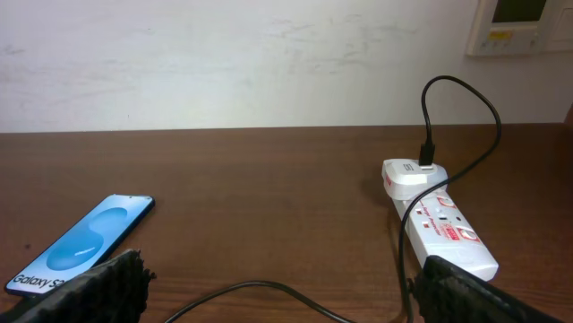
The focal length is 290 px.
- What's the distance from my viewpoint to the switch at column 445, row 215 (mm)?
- ~325 mm
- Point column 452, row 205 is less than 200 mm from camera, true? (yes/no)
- no
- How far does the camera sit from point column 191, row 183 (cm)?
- ~44.9 cm
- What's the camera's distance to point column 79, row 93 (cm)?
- ~60.7 cm
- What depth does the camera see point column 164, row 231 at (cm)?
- ~35.7 cm
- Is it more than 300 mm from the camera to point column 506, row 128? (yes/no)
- yes
